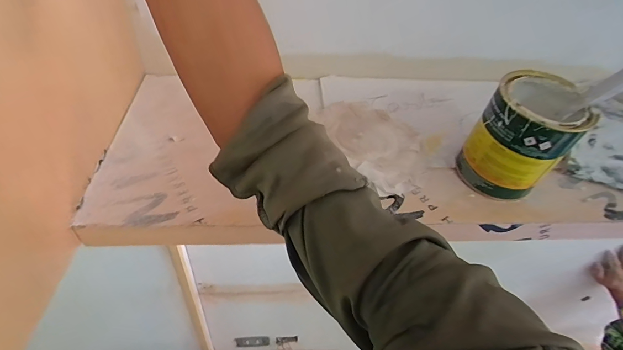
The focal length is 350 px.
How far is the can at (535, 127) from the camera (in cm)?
44.0
